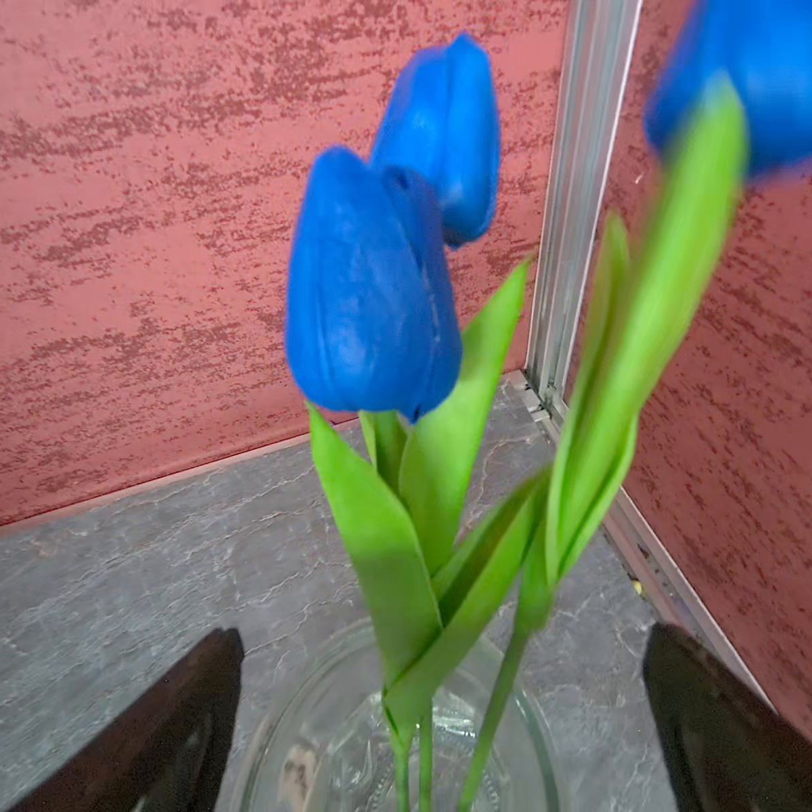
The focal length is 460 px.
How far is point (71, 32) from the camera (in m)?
0.227
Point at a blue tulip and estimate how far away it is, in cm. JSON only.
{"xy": [439, 133], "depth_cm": 9.9}
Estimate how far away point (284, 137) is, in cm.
28.9
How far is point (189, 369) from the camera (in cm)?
37.5
